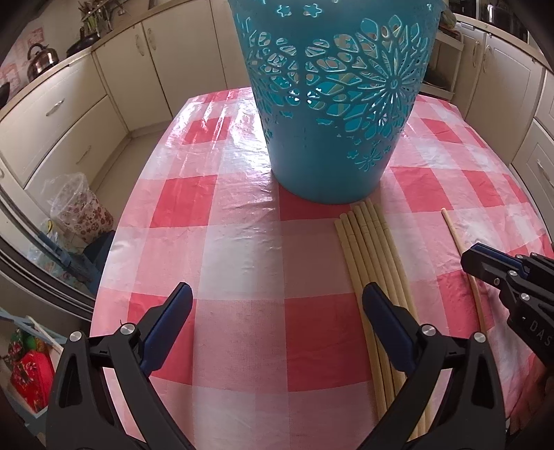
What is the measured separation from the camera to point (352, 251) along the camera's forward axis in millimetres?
137

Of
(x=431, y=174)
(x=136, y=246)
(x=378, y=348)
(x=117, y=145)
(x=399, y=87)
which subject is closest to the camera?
(x=399, y=87)

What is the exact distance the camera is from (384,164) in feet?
0.46

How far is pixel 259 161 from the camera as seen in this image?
19.4 cm

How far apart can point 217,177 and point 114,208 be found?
939mm

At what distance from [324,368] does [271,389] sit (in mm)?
32

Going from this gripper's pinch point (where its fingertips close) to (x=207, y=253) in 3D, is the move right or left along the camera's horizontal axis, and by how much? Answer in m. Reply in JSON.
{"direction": "left", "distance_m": 0.047}

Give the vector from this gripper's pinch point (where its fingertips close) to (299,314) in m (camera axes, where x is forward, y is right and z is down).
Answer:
(-0.014, 0.014, 0.017)

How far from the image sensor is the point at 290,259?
13.7 centimetres

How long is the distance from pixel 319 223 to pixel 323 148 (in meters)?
0.06

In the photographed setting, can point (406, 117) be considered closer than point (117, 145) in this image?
Yes

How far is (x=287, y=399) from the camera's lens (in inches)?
3.43

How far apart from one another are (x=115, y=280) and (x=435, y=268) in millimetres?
244

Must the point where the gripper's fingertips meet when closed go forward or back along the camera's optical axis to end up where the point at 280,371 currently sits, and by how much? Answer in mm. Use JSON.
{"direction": "back", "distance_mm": 33}

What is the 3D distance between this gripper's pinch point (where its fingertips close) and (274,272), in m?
0.005

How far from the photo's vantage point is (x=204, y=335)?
0.363 ft

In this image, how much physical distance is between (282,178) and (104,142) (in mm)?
1310

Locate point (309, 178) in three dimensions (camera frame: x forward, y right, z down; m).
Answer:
(0.144, 0.023, -0.032)

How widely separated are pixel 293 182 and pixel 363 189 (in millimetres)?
54

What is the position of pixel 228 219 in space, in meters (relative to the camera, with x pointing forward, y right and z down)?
(0.159, -0.036, -0.004)

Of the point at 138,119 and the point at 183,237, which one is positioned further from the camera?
the point at 138,119

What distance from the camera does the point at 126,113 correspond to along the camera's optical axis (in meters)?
0.95

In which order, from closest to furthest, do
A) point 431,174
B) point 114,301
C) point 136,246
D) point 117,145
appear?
point 114,301
point 136,246
point 431,174
point 117,145

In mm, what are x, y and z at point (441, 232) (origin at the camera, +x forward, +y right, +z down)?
(138, 137, 6)

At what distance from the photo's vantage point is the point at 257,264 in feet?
0.45

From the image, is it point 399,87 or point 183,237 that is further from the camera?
point 183,237

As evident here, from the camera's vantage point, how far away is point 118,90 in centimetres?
80.5
